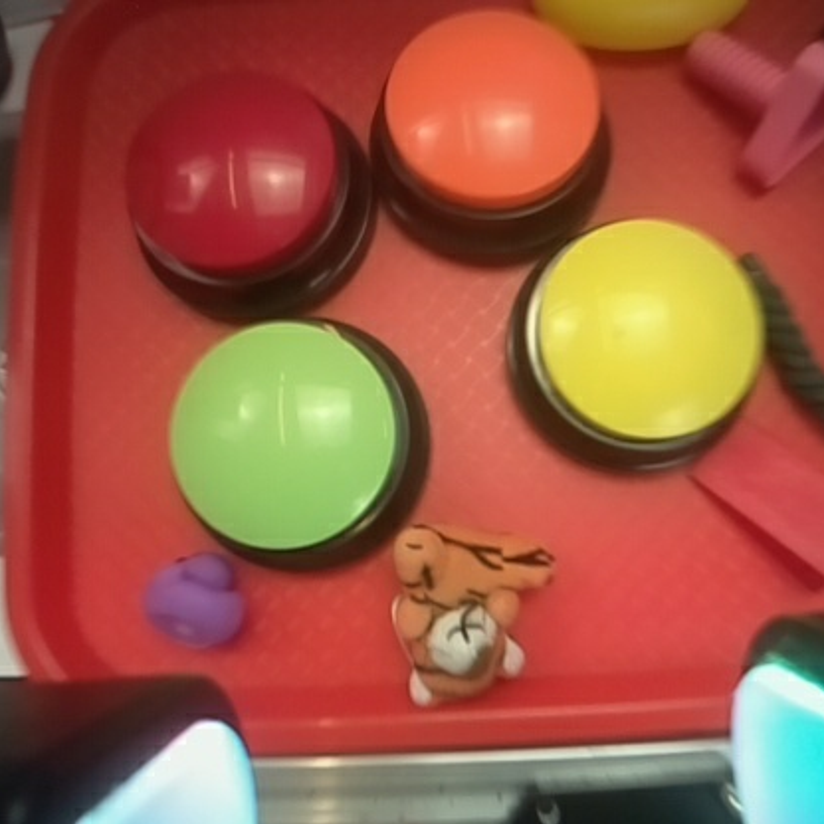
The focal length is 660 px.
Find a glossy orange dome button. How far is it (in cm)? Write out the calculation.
Location: (492, 98)
Endpoints: (385, 109), (599, 109)
Span in the image = 599 - 385 = 214 px
Physical span ≈ 7.2 cm
Distance = focal length × physical span / span in the image = 660 × 7.2 / 214 = 22.2 cm
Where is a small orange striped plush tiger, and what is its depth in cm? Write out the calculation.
Location: (462, 575)
Endpoints: (470, 695), (475, 531)
Span in the image = √((475 - 470)² + (695 - 531)²) = 164 px
Physical span ≈ 5.0 cm
Distance = focal length × physical span / span in the image = 660 × 5.0 / 164 = 20.1 cm
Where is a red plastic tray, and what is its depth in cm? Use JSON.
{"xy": [664, 593], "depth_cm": 22.5}
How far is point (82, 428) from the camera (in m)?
0.230
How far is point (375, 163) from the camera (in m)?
0.233
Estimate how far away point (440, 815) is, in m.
0.212
